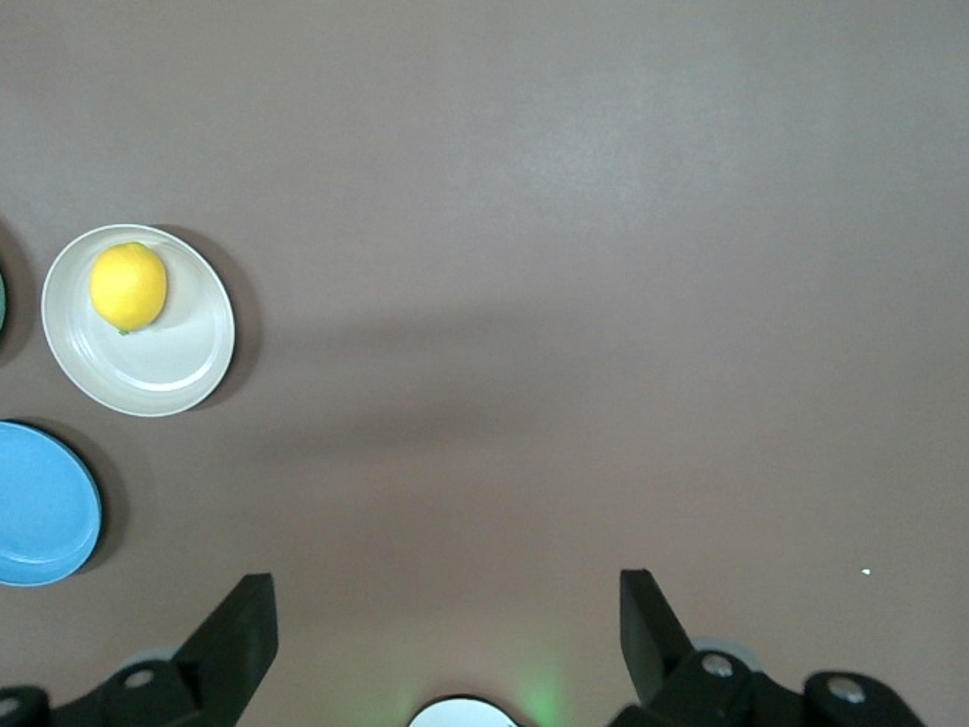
Question: Moving sideways, through which edge could the lemon leave the frame after the shorter trip: right or left?
Answer: Left.

Question: If the photo were rotated 360 degrees, which side would the lemon end up on, left or right?
Answer: Left.

Question: If a report wrongly lists one of the plate seen at column 159, row 370 or the lemon as the smaller, which one does it list?
Answer: The plate.

Question: If a robot planned a grasp for the lemon assuming it was the size of the plate seen at column 159, row 370, would it overestimate or underestimate the object's width?
Answer: Overestimate.

